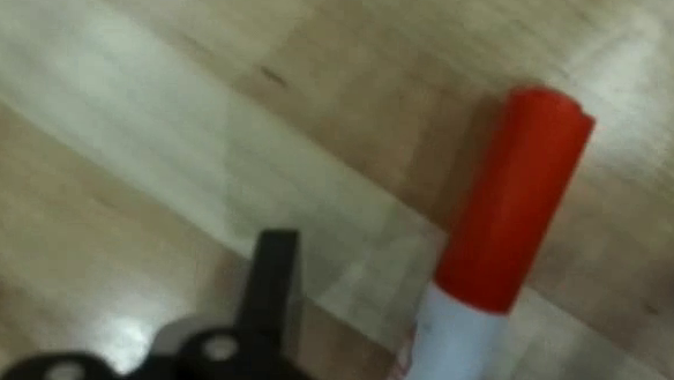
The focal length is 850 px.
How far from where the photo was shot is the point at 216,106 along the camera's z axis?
0.16 metres

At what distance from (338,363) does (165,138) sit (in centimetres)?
5.7

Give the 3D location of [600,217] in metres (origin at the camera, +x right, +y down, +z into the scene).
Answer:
(0.051, 0.005, 0.162)

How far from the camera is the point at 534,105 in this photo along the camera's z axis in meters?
0.15

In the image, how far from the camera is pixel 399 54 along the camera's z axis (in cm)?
15.8

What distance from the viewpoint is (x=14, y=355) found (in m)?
0.18

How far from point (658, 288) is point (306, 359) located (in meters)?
0.07

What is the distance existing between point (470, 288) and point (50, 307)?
85 mm

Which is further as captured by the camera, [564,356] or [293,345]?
[564,356]

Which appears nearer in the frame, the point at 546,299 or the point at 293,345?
the point at 293,345

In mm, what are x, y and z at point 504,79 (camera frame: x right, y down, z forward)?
(32, -21, 158)

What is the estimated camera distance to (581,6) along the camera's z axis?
0.15m

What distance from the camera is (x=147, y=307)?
17.3cm

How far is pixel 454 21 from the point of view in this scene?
0.512 feet

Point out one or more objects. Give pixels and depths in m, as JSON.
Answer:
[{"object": "red cap", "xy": [511, 205], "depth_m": 0.152}]

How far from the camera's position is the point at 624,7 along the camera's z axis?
15.3 centimetres
